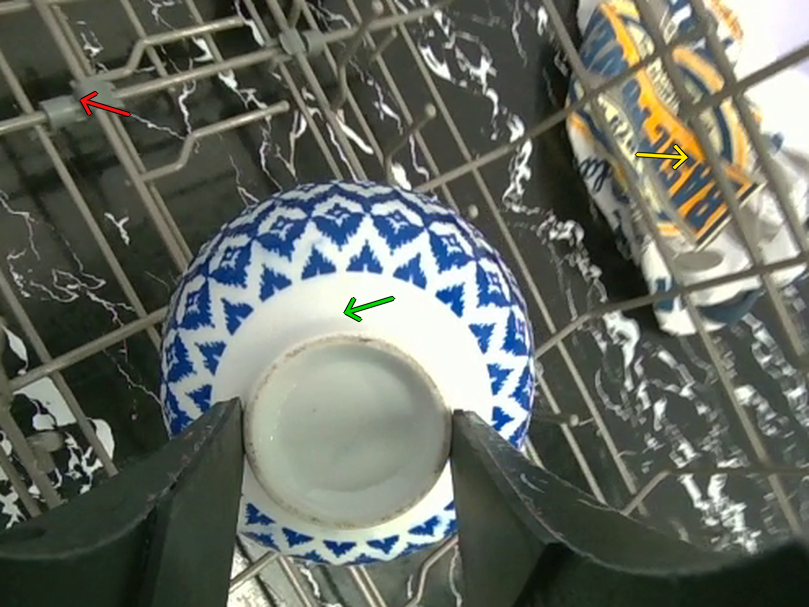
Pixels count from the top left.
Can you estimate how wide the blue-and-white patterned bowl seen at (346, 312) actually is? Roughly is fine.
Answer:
Roughly 97 mm
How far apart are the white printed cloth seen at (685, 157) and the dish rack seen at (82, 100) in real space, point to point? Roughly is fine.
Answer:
Roughly 393 mm
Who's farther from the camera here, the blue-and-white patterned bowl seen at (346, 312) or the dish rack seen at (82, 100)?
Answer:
The dish rack
